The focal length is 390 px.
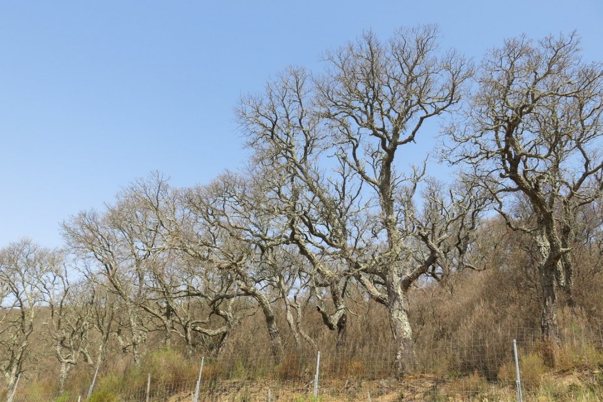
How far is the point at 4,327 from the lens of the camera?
29703 millimetres

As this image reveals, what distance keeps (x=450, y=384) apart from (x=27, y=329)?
1203 inches

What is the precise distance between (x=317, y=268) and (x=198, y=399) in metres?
5.96

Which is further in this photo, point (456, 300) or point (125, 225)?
point (125, 225)

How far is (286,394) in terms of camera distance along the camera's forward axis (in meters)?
11.7

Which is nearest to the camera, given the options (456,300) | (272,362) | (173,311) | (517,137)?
(517,137)

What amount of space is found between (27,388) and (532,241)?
86.7 ft

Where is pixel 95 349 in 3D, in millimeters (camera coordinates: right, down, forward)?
(-15994, 11514, 30453)

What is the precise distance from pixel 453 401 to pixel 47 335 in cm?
3235

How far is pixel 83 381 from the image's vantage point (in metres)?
18.1

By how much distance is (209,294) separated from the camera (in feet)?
66.3

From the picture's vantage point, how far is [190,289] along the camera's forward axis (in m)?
18.0

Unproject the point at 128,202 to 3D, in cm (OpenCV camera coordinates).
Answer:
(-910, 8, 2066)

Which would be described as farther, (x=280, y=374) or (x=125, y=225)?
(x=125, y=225)

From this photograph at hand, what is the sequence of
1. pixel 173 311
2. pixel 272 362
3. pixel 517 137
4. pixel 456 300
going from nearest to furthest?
pixel 517 137 → pixel 272 362 → pixel 456 300 → pixel 173 311

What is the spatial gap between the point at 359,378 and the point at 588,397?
18.2 ft

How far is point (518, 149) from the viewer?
10766 millimetres

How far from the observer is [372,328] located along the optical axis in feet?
54.3

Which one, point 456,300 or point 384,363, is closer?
point 384,363

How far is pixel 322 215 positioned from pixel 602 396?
9556 mm

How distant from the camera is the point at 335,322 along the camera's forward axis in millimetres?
14398

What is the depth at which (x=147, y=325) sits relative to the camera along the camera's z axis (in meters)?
27.6

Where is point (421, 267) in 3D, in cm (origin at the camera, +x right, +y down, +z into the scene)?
(395, 217, 1289)
